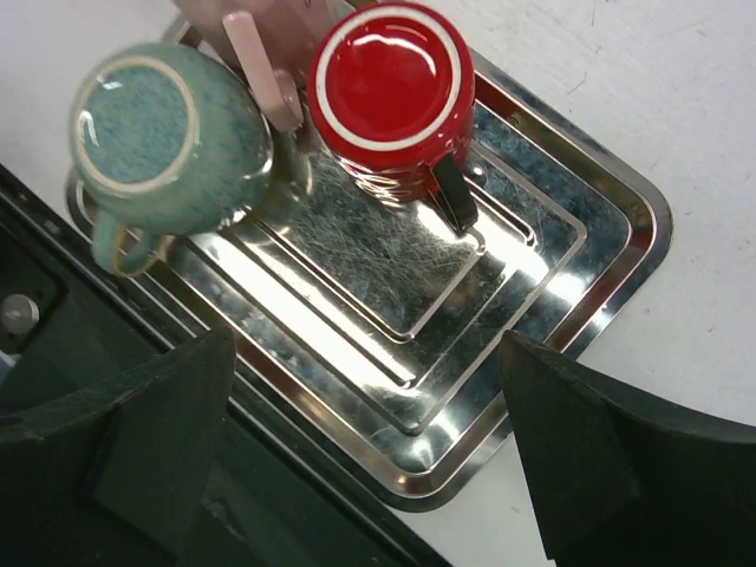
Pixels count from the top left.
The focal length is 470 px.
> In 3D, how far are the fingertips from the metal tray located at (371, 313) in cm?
Estimated at 15.9 centimeters.
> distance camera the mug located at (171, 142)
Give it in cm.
The mug located at (171, 142) sits about 23.8 centimeters away.
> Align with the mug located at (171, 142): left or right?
Left, as far as I can tell.
